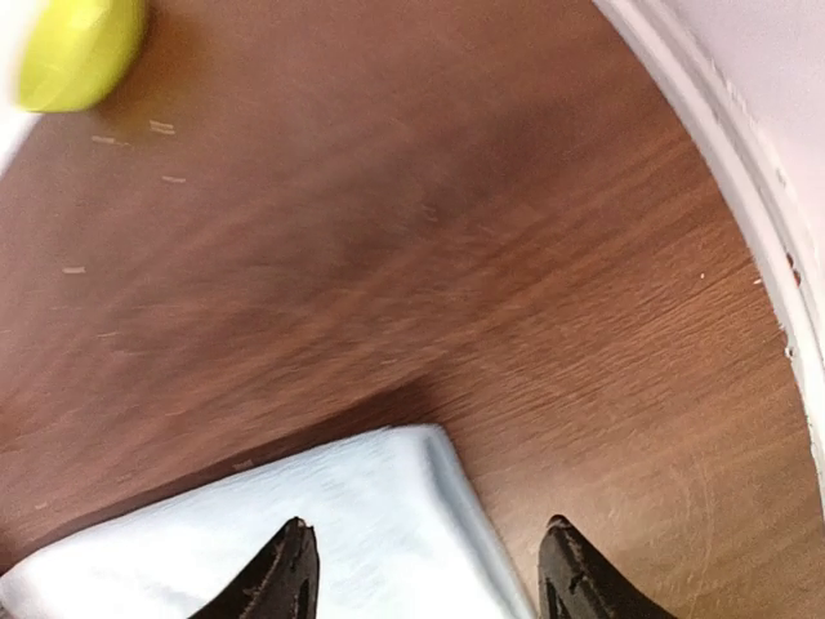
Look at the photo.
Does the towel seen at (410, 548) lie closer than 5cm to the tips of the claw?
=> no
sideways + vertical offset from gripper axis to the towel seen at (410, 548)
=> left by 0.6cm, then down by 8.3cm
